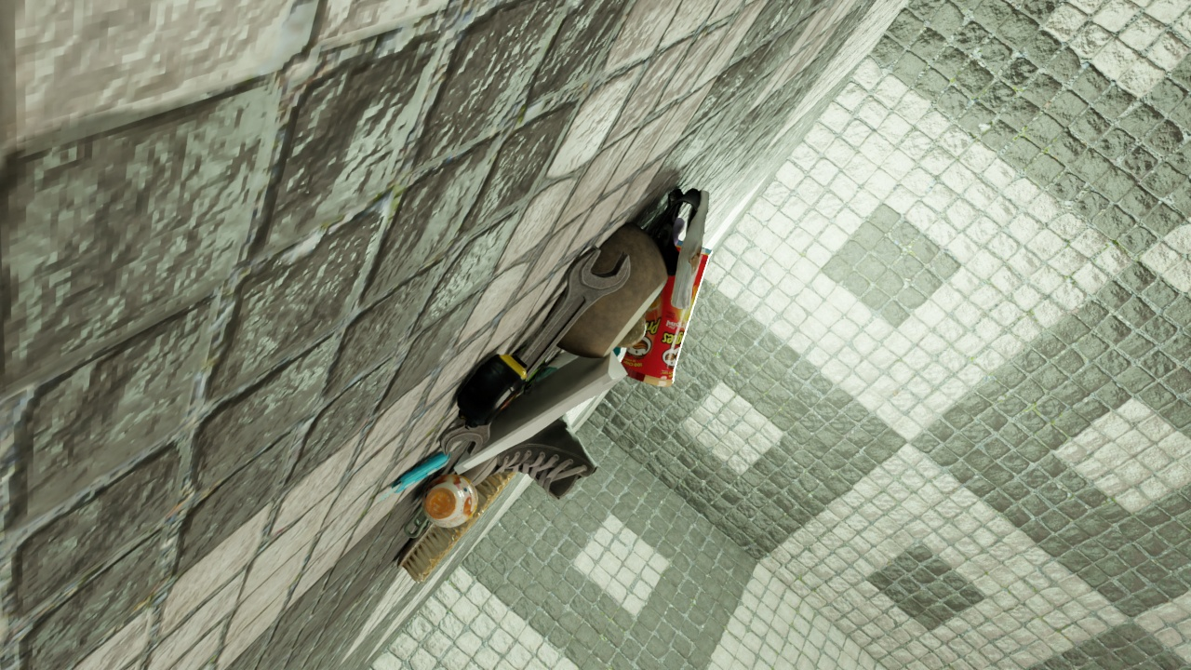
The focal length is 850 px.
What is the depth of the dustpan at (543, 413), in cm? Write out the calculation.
Edges: (454, 467), (621, 363)
Actual size across the line of sight ≈ 23.4 cm
Size in pixels = √((621 - 454)² + (467 - 363)²) = 197 px
Depth = focal length · actual size / size in pixels = 850 · 23.4 / 197 = 101.0 cm
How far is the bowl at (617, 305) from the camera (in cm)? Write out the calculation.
Edges: (639, 227), (583, 357)
Actual size across the line of sight ≈ 15.7 cm
Size in pixels = √((639 - 583)² + (357 - 227)²) = 142 px
Depth = focal length · actual size / size in pixels = 850 · 15.7 / 142 = 94.0 cm
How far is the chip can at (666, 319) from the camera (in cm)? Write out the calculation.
Edges: (703, 249), (663, 386)
Actual size across the line of sight ≈ 21.6 cm
Size in pixels = √((703 - 663)² + (386 - 249)²) = 143 px
Depth = focal length · actual size / size in pixels = 850 · 21.6 / 143 = 128.4 cm
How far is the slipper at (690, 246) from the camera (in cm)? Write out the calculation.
Edges: (694, 189), (672, 307)
Actual size across the line of sight ≈ 14.7 cm
Size in pixels = √((694 - 672)² + (307 - 189)²) = 120 px
Depth = focal length · actual size / size in pixels = 850 · 14.7 / 120 = 104.1 cm
